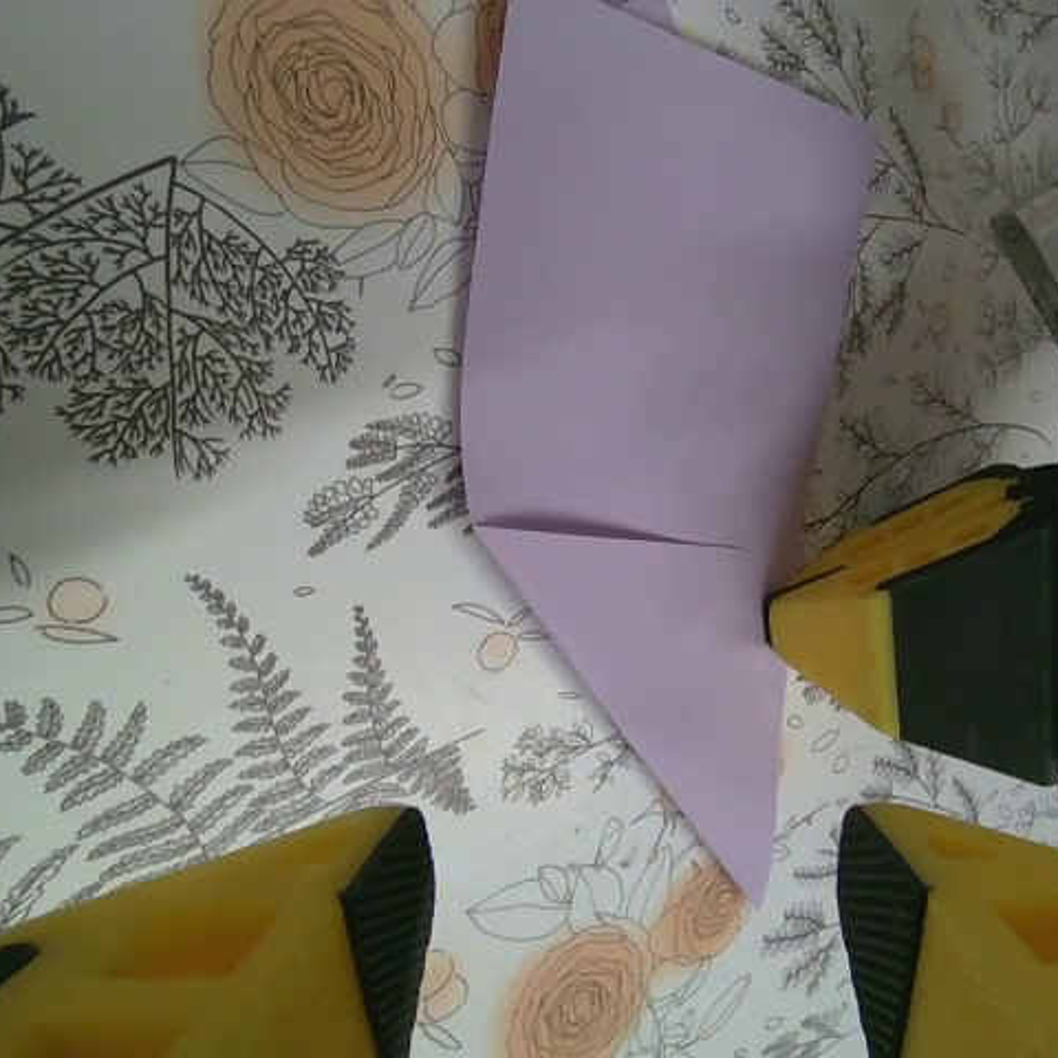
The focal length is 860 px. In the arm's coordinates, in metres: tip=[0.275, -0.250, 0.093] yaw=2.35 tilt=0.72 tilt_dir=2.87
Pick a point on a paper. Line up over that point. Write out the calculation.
Paper: at (677, 197)
Where the gripper would land: (369, 681)
Offset right in the picture ≈ 0.072 m
Offset up in the picture ≈ 0.094 m
Picture right, in the arm's axes = (cos(yaw), sin(yaw)) = (cos(2.35), sin(2.35)) = (-0.703, 0.711)
Picture up, in the arm's axes = (-sin(yaw), cos(yaw)) = (-0.711, -0.703)
Move = offset right × picture right + offset up × picture up = 0.072 × (-0.703, 0.711) + 0.094 × (-0.711, -0.703) = (-0.117, -0.015) m
Goal = tip + move = (0.275, -0.250) + (-0.117, -0.015) = (0.158, -0.265) m
Distance to move = √((-0.117)² + (-0.015)²) = 0.118 m
Already lined up (within 0.02 m)? 0.118 ≥ 0.02, so no
